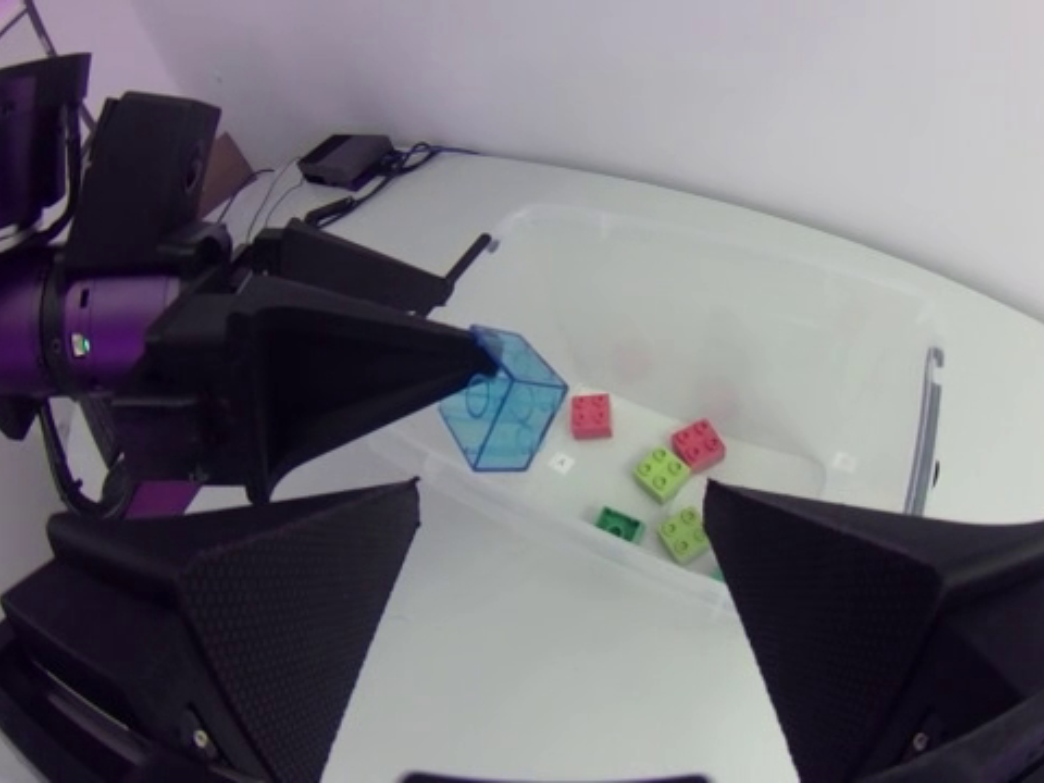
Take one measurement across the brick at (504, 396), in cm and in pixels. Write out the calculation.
Physical size ≈ 4.2 cm
Endpoints: (475, 471), (527, 341)
Apparent size = sqrt((527 - 475)^2 + (471 - 341)^2) = 140 px
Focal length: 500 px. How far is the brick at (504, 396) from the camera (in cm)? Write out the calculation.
Distance = focal length * physical size / apparent size = 500 * 4.2 / 140 = 15.0 cm
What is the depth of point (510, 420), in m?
0.139
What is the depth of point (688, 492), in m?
0.364
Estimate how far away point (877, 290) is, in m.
0.225
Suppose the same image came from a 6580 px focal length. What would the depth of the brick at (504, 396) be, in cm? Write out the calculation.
Distance = focal length * physical size / apparent size = 6580 * 4.2 / 140 = 197.4 cm
